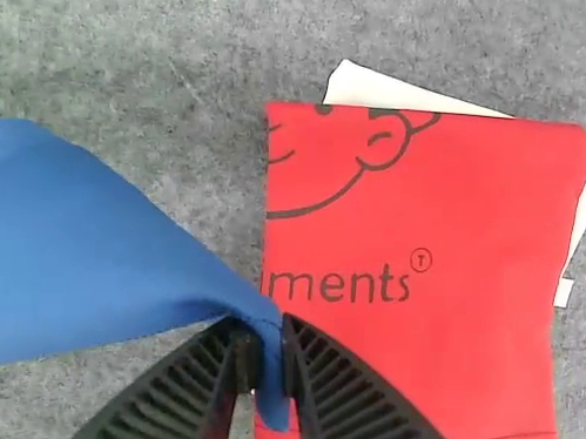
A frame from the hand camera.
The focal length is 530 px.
**Say the depth of the spot at (352,59). (in centimeters) Reply in plain English.**
It's about 26.1cm away.

**Say the depth of the folded red shirt at (438,310). (in centimeters) Reply in plain English.**
It's about 24.3cm away.

**Say the depth of the spot at (405,184). (in centimeters) Reply in plain English.**
It's about 24.2cm away.

**Say the depth of the spot at (525,159). (in centimeters) Reply in plain English.**
It's about 23.8cm away.

**Say the depth of the spot at (248,369). (in centimeters) Reply in plain English.**
It's about 12.4cm away.

**Say the depth of the spot at (257,362). (in centimeters) Reply in plain English.**
It's about 12.9cm away.

**Using depth, how far is the spot at (525,159) from the folded red shirt at (438,310)? (in centimeters) Reply in plain English.**
~7.9cm

**Quick check: how far is the spot at (257,362) from the spot at (305,250)? (in centimeters) Reply in plain English.**
My estimate is 10.7cm.

